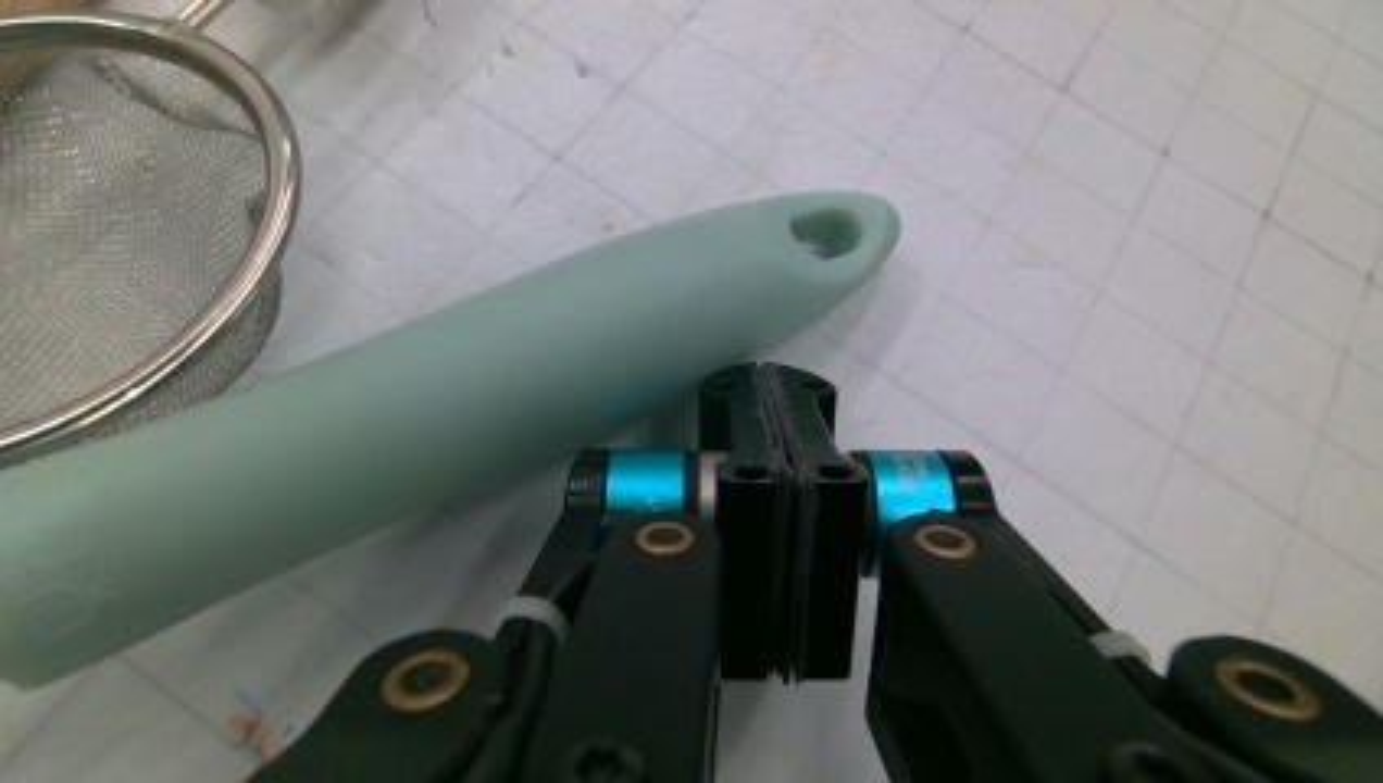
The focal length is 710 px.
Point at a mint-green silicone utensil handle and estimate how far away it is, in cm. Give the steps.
Pixel: (406, 442)
Edge pixels: (398, 328), (470, 496)
Span in pixels = sqrt((470 - 398)**2 + (496 - 328)**2) = 183 px
Real span ~ 2.5 cm
Distance from the camera = focal length * real span / span in pixels = 710 * 2.5 / 183 = 9.7 cm
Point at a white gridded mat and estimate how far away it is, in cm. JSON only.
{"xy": [1146, 246], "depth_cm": 13.8}
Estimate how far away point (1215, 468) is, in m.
0.125
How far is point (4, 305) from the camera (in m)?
0.107
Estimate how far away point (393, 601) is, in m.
0.101
